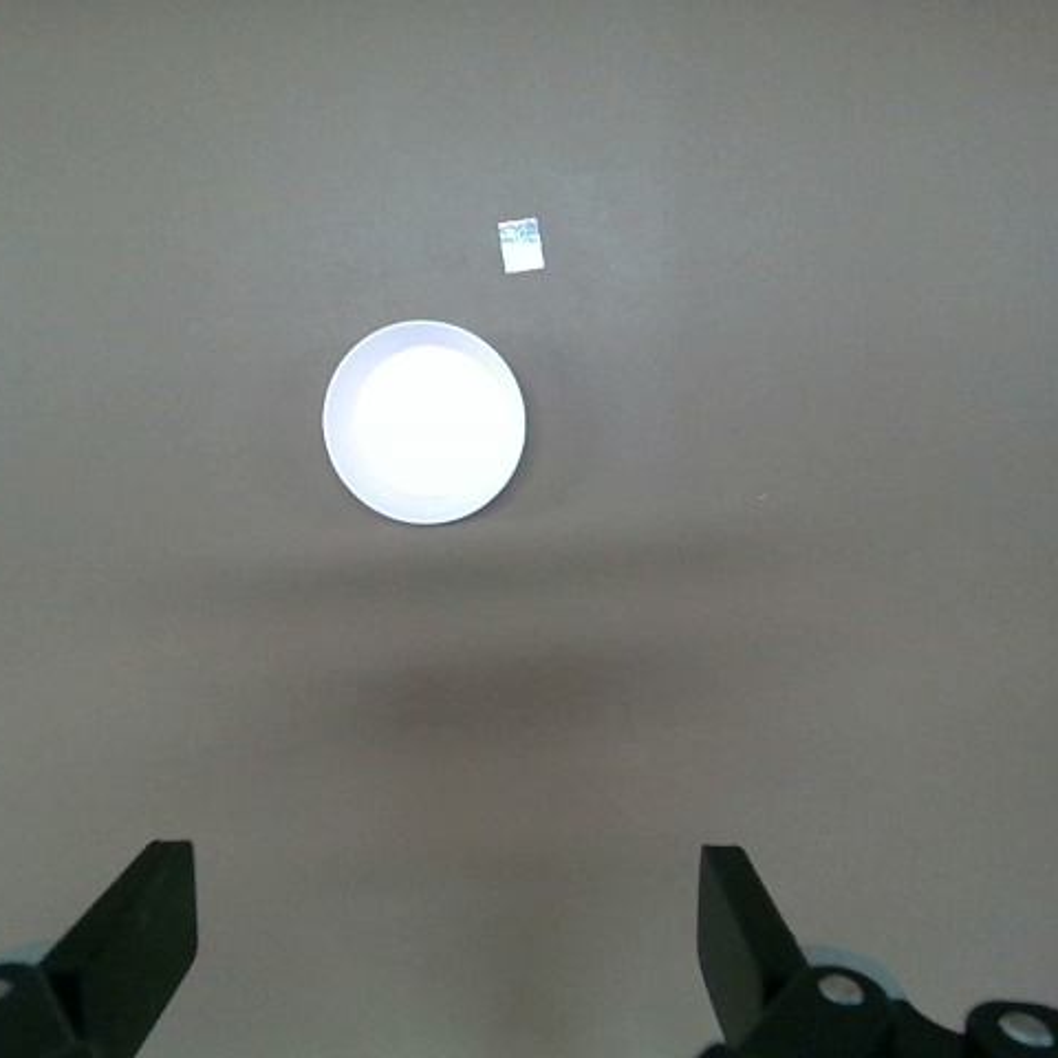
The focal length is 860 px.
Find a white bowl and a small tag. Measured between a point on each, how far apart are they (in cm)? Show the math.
White bowl: pixel (422, 422), depth: about 54.5 cm
Small tag: pixel (519, 243), depth: about 52.5 cm
Difference across the image: about 12.4 cm
Depth difference = 54.5 - 52.5 = 2.0 cm
Total distance = sqrt(difference across the image^2 + depth difference^2) = sqrt(12.4^2 + 2.0^2) = 12.6 cm
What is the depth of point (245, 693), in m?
0.579
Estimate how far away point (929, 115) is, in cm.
51.0
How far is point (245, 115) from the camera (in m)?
0.510
